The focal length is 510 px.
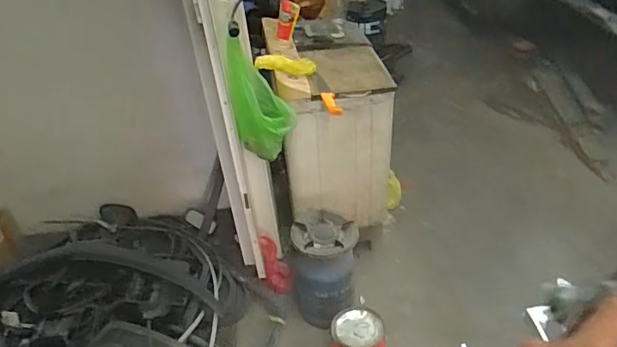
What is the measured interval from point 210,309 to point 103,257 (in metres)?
0.45

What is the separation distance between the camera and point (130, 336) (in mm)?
1583

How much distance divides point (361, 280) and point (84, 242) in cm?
108.8

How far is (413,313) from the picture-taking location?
191.9 cm

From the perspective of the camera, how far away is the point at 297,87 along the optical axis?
5.234ft

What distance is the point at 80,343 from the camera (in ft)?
5.29

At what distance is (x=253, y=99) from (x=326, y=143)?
0.28 metres

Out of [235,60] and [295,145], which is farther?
[295,145]

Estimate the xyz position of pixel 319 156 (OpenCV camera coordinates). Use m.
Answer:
(0.035, -0.055, 1.675)

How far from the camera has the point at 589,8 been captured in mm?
2435

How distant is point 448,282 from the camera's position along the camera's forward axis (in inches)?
78.15

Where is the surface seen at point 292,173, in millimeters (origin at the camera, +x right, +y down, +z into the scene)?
(-56, 2, 1800)

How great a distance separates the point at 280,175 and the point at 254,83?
754 mm

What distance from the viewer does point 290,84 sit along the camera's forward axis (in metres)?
1.59

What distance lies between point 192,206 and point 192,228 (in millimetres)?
98

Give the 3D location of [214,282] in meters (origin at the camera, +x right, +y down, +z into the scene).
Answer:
(-0.340, 0.393, 1.844)

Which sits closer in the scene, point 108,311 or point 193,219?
point 108,311

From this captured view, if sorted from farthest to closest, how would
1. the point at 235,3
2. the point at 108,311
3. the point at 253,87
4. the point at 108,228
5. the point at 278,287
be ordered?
the point at 108,228
the point at 278,287
the point at 108,311
the point at 253,87
the point at 235,3

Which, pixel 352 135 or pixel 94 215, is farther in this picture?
pixel 94 215

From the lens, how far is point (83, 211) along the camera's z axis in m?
2.25

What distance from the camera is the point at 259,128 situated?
1.53 meters

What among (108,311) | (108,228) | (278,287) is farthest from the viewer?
(108,228)

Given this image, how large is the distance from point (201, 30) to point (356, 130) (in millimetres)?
588
